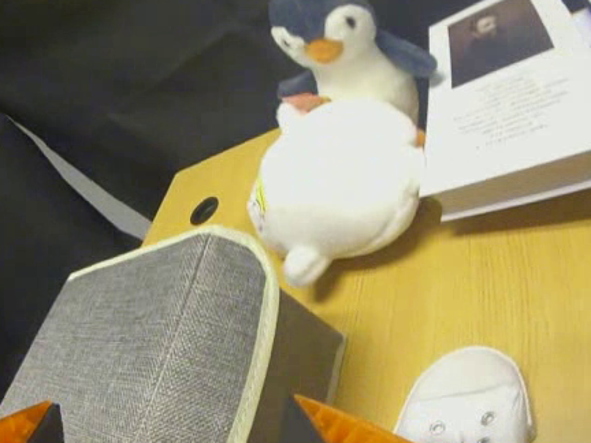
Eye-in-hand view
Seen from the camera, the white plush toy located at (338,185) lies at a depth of 37.2 centimeters.
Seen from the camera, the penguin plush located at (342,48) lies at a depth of 39.2 centimeters.
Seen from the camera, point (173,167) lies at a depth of 96.3 centimeters.
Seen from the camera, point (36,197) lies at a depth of 95.2 centimeters.
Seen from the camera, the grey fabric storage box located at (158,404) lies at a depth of 19.2 centimeters.
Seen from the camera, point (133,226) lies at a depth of 120.6 centimeters.
